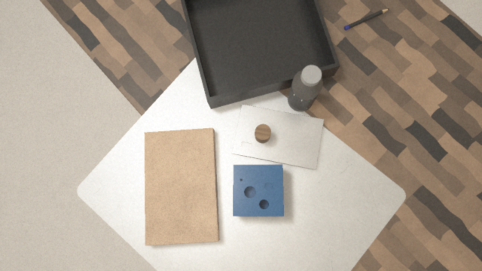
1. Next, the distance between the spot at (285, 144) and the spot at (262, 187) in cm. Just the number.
10.2
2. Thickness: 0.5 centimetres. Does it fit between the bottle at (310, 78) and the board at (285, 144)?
Yes
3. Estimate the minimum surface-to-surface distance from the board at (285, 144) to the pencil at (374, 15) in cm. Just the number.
18.7
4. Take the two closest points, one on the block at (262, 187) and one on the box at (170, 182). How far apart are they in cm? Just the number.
2.9
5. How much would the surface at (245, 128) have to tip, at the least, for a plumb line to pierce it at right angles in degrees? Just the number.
0
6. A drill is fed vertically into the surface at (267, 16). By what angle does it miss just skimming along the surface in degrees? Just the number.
90
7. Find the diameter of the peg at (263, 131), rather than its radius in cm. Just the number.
2.9
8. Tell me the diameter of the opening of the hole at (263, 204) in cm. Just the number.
1.6
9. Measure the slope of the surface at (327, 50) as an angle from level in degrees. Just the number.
88
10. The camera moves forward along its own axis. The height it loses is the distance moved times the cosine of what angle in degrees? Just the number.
11
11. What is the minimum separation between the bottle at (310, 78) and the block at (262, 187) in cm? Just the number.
11.1
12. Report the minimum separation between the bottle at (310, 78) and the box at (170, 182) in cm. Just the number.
14.9
